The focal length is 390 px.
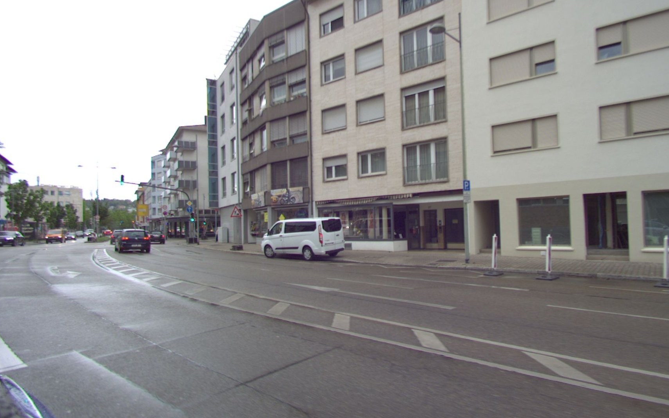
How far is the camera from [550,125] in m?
15.9

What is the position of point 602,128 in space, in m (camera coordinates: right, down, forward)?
(10.23, -3.00, 14.72)

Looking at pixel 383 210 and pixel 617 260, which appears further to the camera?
pixel 383 210

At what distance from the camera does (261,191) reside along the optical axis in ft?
93.7

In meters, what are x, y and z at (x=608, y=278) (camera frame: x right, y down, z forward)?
(8.32, 2.06, 11.62)

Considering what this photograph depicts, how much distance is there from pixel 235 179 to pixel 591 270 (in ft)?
100

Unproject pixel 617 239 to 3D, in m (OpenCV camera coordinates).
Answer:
(11.61, 1.22, 15.75)

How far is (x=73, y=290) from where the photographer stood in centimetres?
929

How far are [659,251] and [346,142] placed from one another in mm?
15170

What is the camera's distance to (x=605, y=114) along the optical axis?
14678 millimetres

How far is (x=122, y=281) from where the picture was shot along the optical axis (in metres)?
10.8

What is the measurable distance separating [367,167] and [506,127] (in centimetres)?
801

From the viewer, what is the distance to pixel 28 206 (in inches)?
1980

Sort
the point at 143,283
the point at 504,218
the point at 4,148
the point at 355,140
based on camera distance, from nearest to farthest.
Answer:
the point at 143,283 → the point at 504,218 → the point at 355,140 → the point at 4,148

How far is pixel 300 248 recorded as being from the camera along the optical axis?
753 inches

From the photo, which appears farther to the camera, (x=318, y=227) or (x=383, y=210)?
(x=383, y=210)

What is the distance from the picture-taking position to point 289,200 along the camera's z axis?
84.5ft

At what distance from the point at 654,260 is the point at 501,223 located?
660 cm

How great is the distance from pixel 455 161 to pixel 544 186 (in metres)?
4.11

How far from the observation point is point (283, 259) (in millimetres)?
20358

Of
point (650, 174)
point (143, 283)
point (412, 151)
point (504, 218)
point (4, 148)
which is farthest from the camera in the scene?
point (4, 148)

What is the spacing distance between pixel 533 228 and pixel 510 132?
4.17 m

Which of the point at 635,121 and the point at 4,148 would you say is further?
the point at 4,148
